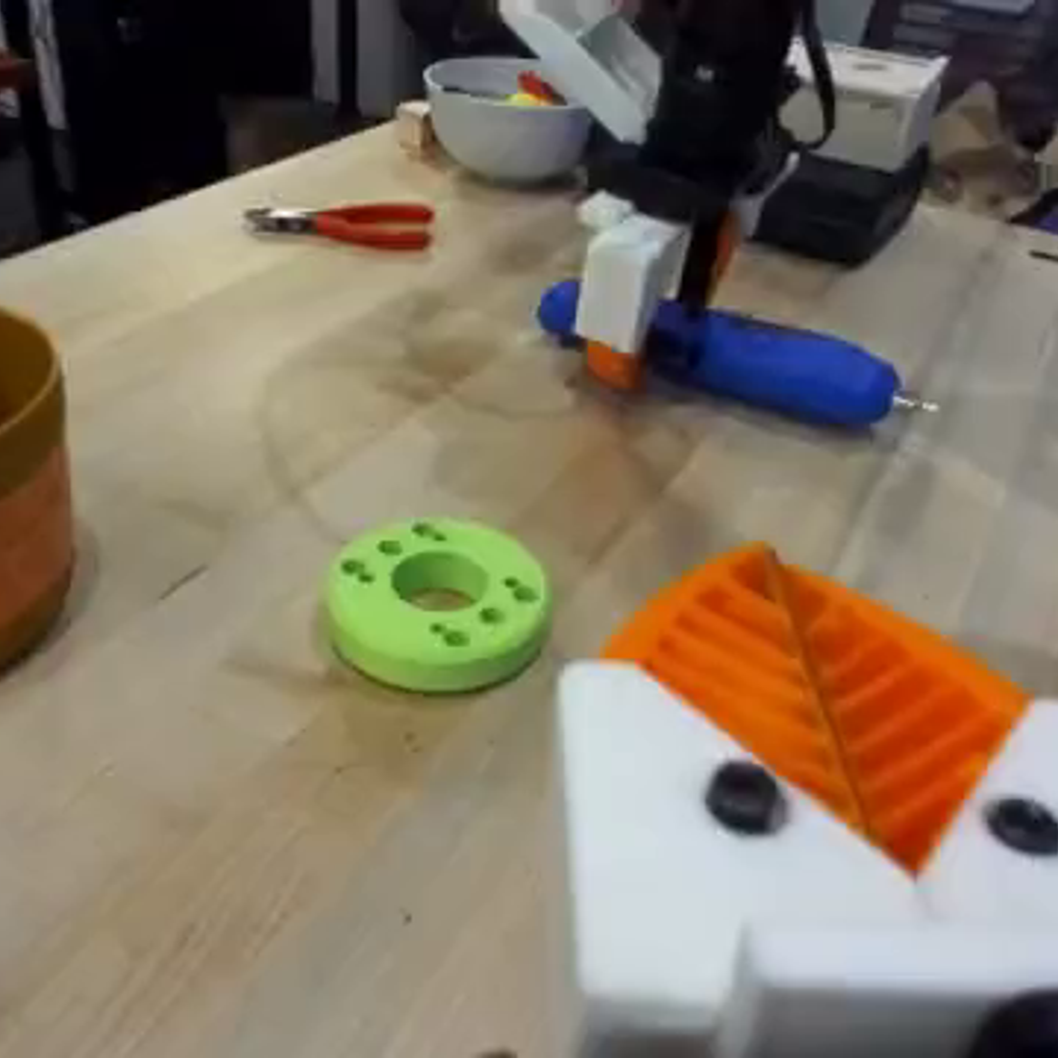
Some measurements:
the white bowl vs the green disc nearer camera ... green disc
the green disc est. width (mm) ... 84
